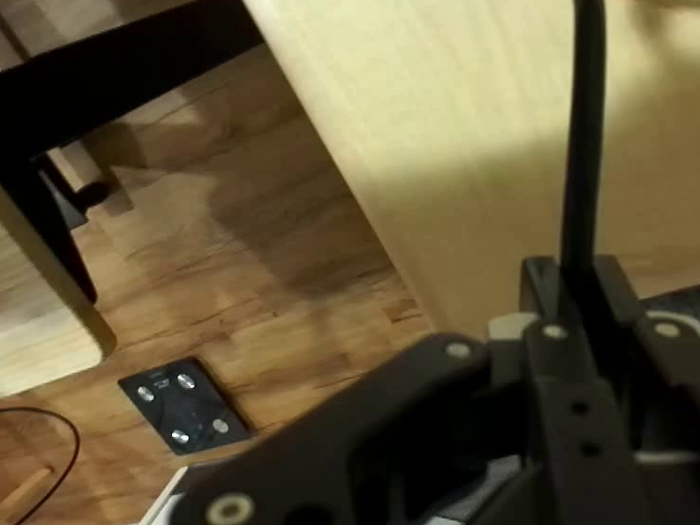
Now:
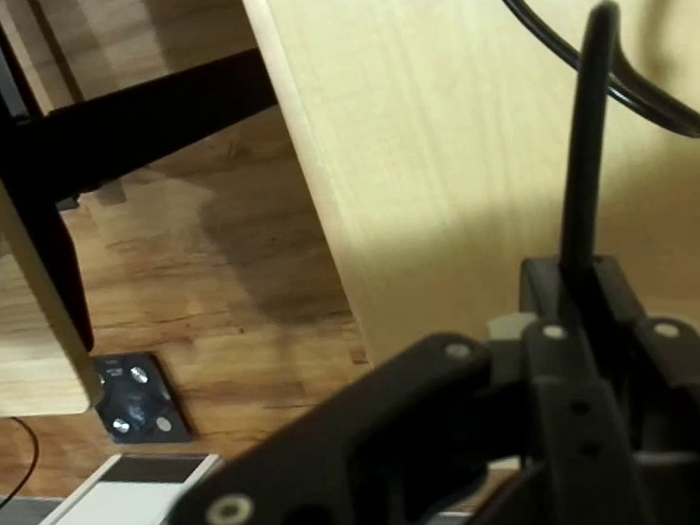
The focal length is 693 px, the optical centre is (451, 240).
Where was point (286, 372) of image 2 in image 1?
[327, 347]
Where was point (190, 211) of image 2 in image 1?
[198, 203]
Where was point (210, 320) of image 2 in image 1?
[242, 311]
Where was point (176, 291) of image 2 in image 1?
[202, 289]
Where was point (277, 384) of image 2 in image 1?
[321, 361]
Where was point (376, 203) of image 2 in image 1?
[347, 46]
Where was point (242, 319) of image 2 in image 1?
[272, 302]
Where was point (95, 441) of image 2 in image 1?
[160, 458]
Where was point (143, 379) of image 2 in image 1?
[190, 385]
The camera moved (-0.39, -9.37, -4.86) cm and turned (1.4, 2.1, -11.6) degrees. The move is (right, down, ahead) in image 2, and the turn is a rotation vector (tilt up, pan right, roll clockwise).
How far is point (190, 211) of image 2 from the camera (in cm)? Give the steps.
Match in image 1: (198, 203)
Lens distortion: small
Corrected for the turn = (198, 203) rotated by (-1.4, -2.1, 11.6) degrees = (181, 166)
Parallax in y = 166 - 211 = -45 px
Pixels from centre = 166 - 240 = -74 px
Depth = (focal length * move down - pixels from centre * move ahead) / parallax = (693 * (-9.37) - (-74) * (-4.86)) / (-45) = (-6493.41 - 359.64) / (-45) = -6853.05 / (-45) = 152.3 cm
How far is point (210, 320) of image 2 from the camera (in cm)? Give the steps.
Match in image 1: (242, 311)
Lens distortion: small
Corrected for the turn = (242, 311) rotated by (-1.4, -2.1, 11.6) degrees = (202, 282)
Parallax in y = 282 - 320 = -38 px
Pixels from centre = 282 - 240 = 42 px
Depth = (focal length * move down - pixels from centre * move ahead) / parallax = (693 * (-9.37) - 42 * (-4.86)) / (-38) = (-6493.41 - (-204.12)) / (-38) = -6289.29 / (-38) = 165.5 cm
